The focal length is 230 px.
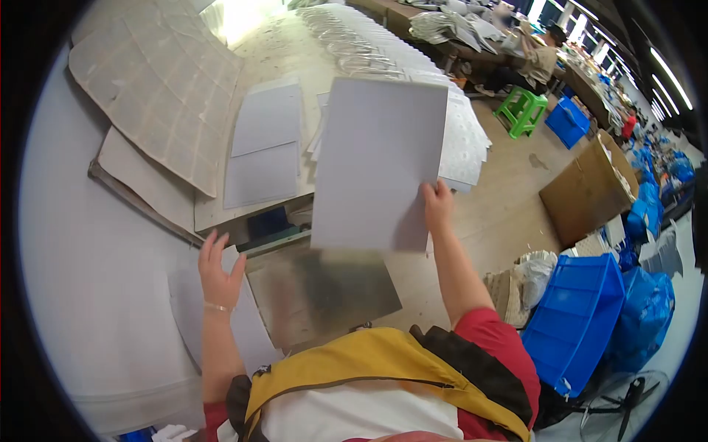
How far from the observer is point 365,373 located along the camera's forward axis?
0.751ft

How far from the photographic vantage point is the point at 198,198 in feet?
2.15

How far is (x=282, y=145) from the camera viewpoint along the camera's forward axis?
0.73 metres

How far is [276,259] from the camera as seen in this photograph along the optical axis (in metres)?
0.54

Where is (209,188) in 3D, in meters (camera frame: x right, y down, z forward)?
(-0.528, -0.094, 0.634)

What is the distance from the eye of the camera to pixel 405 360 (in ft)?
0.76

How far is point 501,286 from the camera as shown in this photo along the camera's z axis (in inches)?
44.18

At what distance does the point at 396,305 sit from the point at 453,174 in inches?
20.65

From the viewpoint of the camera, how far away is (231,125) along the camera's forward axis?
80.8cm

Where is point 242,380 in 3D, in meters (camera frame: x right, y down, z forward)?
(-0.189, 0.253, 0.242)

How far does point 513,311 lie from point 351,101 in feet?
4.12

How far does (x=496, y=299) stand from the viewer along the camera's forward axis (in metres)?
1.16

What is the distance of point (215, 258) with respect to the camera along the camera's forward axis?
322mm

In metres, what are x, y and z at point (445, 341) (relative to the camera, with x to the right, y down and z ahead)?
(0.099, 0.153, 0.234)
